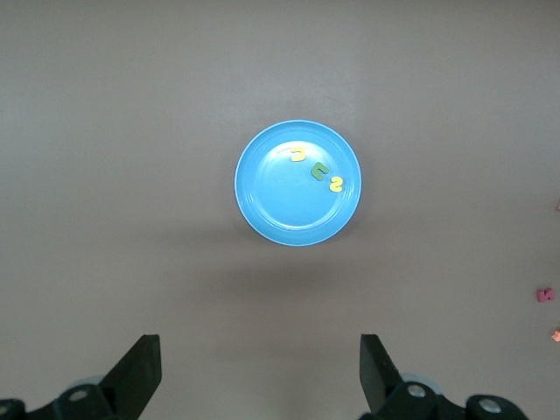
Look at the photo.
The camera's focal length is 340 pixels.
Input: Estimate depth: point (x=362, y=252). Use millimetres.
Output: roughly 571 millimetres
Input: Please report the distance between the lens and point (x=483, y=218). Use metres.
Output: roughly 0.565 metres
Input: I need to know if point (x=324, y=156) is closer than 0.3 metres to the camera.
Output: no
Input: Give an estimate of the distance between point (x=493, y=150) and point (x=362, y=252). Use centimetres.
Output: roughly 26.9 centimetres
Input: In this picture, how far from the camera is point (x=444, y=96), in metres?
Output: roughly 0.533 metres
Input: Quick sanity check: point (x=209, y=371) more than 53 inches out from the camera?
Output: no
